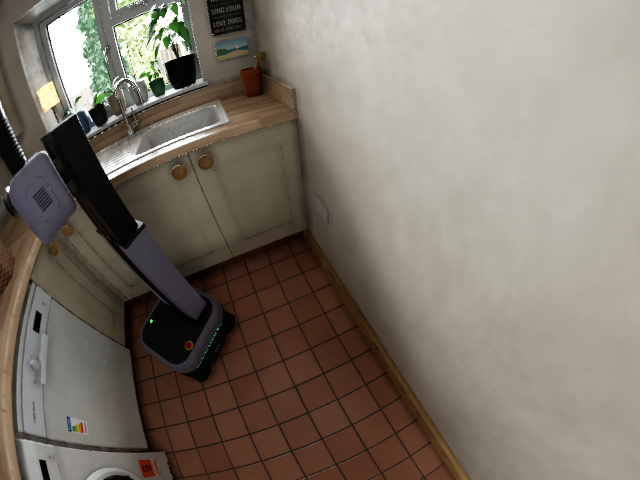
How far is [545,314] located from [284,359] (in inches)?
45.46

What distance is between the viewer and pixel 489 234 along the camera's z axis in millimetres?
355

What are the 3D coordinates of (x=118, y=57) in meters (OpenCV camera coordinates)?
(-1.285, -1.164, 0.851)

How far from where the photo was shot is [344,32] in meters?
0.458

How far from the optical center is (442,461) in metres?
0.722

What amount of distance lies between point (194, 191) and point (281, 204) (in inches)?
19.04

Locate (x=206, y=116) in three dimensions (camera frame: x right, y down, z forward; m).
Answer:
(-0.651, -0.708, 1.171)

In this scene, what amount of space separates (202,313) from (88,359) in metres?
0.656

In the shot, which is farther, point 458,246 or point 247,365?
point 247,365

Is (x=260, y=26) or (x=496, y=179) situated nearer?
(x=496, y=179)

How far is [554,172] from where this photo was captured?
0.674ft

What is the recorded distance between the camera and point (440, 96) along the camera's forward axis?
13.16 inches

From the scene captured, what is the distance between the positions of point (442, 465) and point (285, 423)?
0.815 meters

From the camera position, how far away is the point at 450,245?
0.462m

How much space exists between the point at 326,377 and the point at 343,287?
483mm

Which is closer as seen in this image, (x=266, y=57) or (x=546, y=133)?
(x=546, y=133)

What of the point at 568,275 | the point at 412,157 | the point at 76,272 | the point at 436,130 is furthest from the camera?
the point at 76,272

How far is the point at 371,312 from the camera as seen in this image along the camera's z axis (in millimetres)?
1045

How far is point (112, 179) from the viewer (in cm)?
73.6

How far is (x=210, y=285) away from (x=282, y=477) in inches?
47.33

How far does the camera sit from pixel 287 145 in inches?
42.47

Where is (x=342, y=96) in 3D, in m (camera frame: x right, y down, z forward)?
(0.064, -0.409, 0.610)

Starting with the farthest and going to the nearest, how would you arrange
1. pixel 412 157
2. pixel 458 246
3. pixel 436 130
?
pixel 412 157 → pixel 458 246 → pixel 436 130
